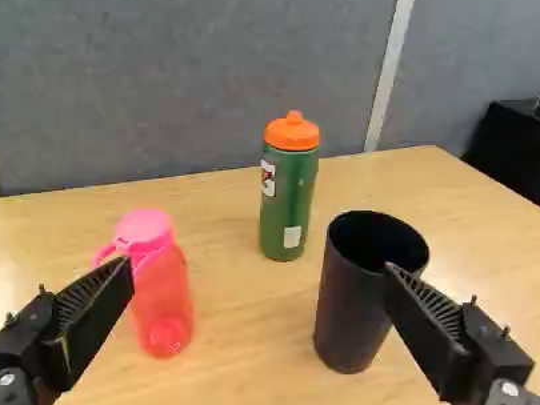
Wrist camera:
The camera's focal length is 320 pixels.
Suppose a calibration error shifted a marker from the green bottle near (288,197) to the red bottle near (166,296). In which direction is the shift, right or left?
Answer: left
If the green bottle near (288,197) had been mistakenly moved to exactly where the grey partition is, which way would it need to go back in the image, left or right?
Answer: right
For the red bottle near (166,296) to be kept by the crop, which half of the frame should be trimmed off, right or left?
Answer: right
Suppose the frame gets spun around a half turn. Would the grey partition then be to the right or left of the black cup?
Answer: right
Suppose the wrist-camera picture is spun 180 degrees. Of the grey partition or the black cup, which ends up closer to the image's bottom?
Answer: the grey partition
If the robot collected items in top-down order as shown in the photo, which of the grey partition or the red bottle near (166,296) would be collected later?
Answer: the red bottle
